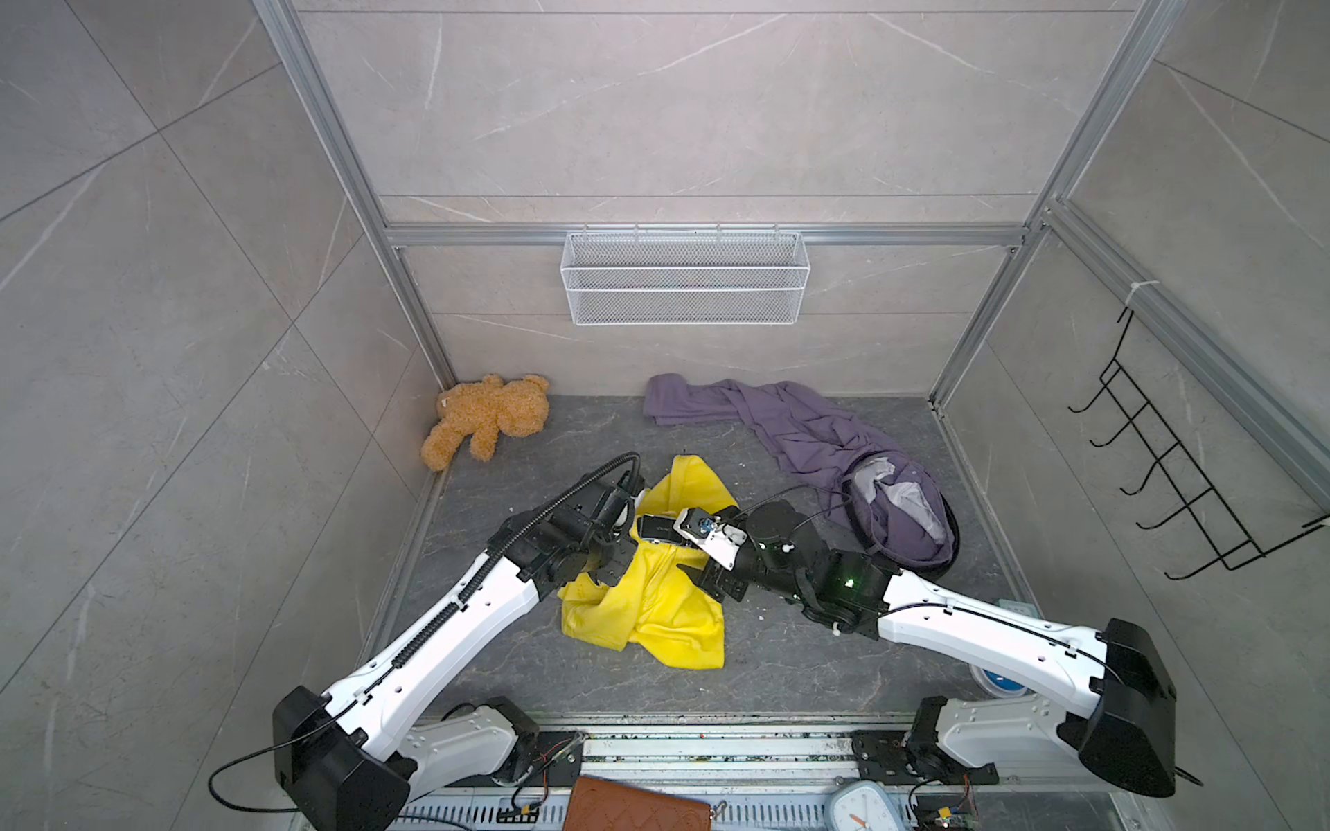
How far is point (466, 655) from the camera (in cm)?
46.0
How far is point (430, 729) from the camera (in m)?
0.539
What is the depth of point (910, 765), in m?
0.730
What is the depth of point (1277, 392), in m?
0.570
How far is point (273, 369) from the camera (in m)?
0.702
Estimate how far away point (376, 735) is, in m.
0.392
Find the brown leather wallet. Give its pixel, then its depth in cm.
(596, 803), 69.5 cm
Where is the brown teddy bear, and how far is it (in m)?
(480, 410), 1.076 m
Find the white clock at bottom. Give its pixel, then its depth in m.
(853, 806), 0.694 m
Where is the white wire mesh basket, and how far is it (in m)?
(605, 286), 0.953 m
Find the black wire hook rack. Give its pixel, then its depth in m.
(1192, 519), 0.643 m
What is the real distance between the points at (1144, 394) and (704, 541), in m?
0.681
